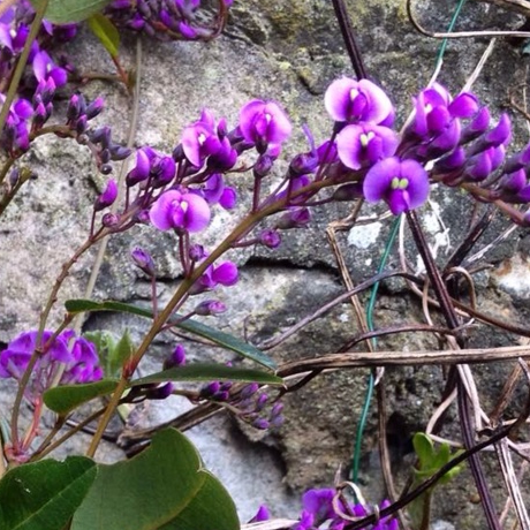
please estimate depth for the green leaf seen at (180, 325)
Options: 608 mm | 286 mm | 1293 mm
286 mm
